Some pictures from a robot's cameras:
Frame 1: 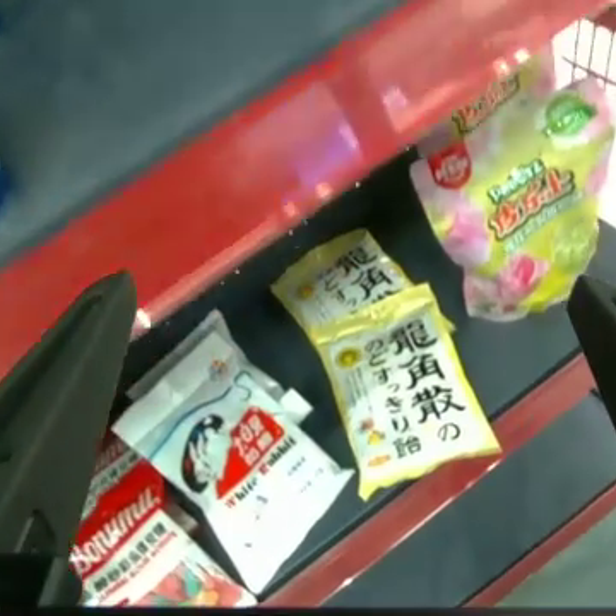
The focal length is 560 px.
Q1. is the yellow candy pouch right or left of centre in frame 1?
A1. Right

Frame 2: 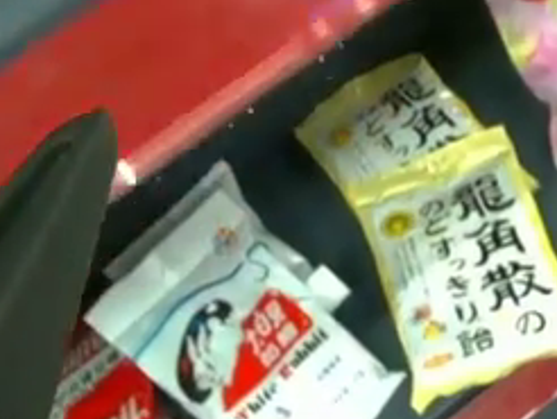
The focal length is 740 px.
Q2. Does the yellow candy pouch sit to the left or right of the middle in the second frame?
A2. Right

